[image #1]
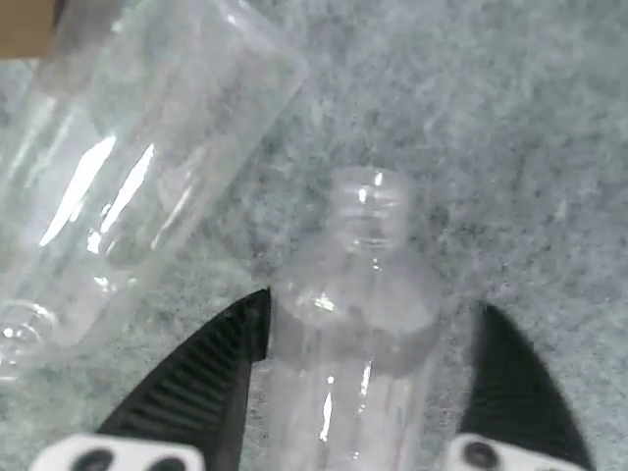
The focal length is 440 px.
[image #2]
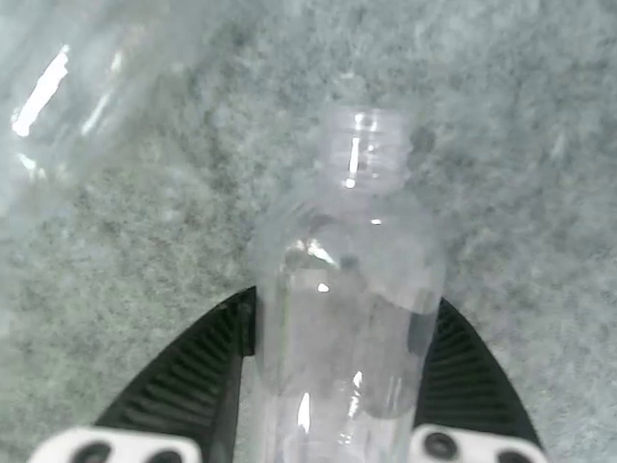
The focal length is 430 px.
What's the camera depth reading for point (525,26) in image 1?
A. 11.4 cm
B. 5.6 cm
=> A
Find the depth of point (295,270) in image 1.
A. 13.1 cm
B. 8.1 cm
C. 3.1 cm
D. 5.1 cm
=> A
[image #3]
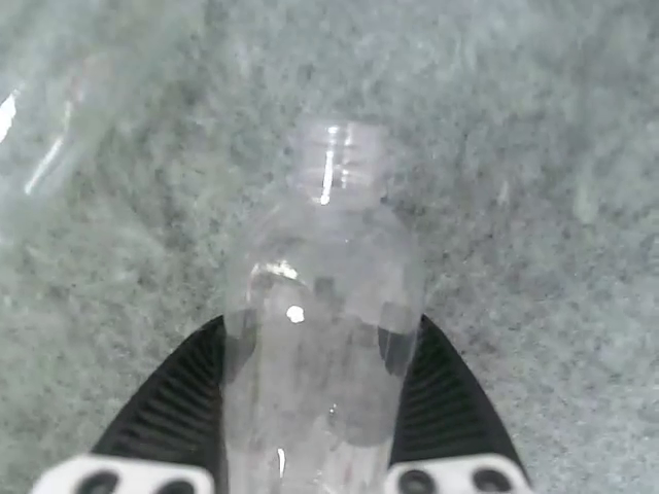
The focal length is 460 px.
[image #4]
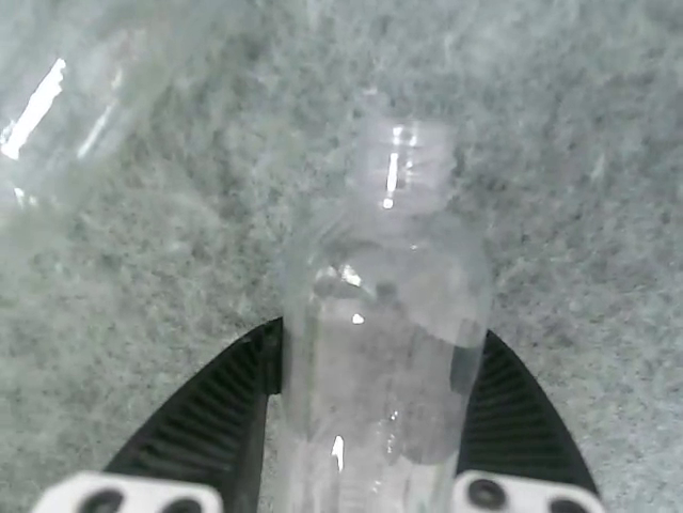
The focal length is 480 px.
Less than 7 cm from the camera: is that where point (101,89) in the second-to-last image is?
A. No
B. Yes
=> A
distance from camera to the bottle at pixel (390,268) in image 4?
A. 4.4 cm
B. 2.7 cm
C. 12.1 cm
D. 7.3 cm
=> C
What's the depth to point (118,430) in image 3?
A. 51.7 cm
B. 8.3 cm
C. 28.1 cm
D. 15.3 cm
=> B
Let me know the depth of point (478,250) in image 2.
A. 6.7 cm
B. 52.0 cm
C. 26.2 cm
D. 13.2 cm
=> D
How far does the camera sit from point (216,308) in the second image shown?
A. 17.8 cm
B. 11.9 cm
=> B
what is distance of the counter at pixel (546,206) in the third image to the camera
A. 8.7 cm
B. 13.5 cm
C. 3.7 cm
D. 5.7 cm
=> B
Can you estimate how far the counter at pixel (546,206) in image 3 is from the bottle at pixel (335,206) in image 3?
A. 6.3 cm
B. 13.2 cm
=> A
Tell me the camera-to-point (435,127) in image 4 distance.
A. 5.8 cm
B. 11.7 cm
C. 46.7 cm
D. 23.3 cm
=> B
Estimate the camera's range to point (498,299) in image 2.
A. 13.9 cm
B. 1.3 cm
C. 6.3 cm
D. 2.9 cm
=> A
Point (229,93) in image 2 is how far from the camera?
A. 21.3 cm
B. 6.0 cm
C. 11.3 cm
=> C
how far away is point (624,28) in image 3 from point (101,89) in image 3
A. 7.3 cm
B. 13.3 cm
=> B
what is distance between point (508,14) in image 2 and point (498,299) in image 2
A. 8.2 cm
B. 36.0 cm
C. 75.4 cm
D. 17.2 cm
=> A
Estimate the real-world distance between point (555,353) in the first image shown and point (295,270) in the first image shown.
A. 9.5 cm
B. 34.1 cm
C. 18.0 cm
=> A
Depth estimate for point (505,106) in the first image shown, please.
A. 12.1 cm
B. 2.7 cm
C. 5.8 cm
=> A
